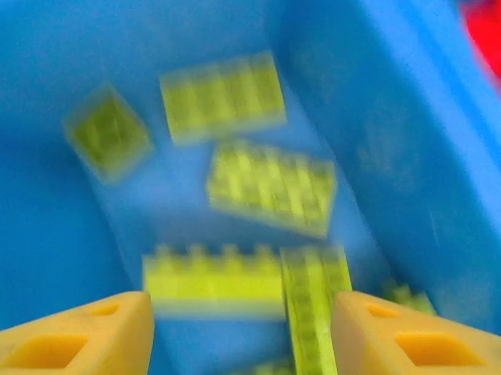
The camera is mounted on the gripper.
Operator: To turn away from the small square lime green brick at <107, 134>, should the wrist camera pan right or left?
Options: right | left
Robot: right
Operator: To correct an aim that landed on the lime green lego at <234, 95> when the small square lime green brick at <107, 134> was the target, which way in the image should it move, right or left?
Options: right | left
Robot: left
